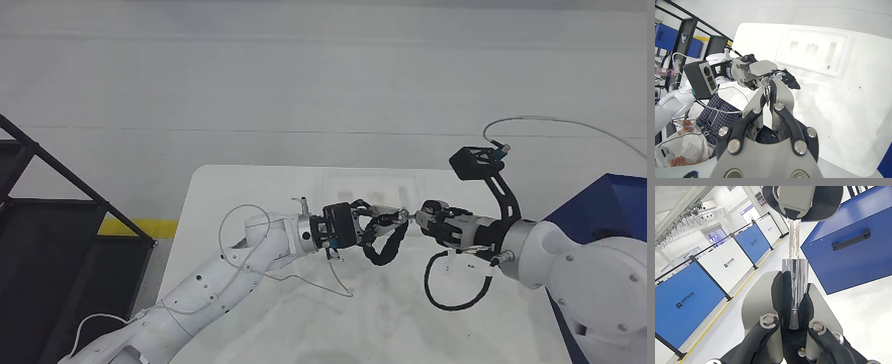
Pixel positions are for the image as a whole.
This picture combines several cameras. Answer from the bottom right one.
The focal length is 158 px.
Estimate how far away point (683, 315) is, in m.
2.914
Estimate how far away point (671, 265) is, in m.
4.608
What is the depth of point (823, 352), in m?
0.078
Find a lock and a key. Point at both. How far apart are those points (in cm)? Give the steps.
Lock: at (795, 276), depth ≈ 10.8 cm
Key: at (795, 241), depth ≈ 11.6 cm
Gap in the image plane ≈ 2.6 cm
Depth gap = 11.6 - 10.8 = 0.8 cm
Distance = √(gap in the image plane² + depth gap²) = √(2.6² + 0.8²) = 2.7 cm
